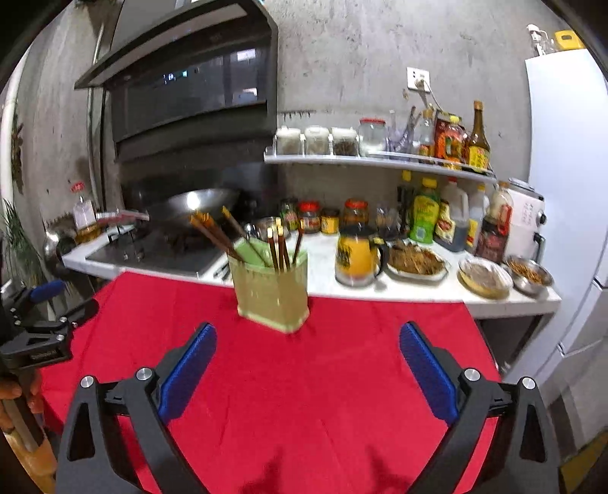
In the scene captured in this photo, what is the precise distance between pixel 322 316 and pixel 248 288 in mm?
157

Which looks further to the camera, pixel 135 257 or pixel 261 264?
pixel 135 257

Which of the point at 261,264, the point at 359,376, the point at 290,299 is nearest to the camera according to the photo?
the point at 359,376

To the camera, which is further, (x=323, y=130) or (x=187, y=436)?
(x=323, y=130)

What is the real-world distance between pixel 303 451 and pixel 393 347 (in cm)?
23.8

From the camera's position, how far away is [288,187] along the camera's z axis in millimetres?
858

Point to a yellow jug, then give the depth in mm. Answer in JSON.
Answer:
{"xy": [355, 256], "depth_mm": 511}

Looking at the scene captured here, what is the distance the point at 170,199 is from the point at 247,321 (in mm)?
680

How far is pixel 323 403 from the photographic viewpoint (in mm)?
290

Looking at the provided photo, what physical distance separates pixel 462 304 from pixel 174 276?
75.7 cm

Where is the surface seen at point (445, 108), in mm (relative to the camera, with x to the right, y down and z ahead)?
(508, -553, 608)

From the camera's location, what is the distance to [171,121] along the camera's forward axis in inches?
28.53

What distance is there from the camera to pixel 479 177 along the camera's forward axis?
585 millimetres

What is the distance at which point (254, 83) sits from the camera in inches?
25.03

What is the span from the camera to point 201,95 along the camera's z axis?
666 mm

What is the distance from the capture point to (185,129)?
29.95 inches

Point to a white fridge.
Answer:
(570, 189)

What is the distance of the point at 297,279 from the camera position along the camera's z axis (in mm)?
397

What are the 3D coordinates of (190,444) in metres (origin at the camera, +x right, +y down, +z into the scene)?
(-0.157, 0.248, 0.212)
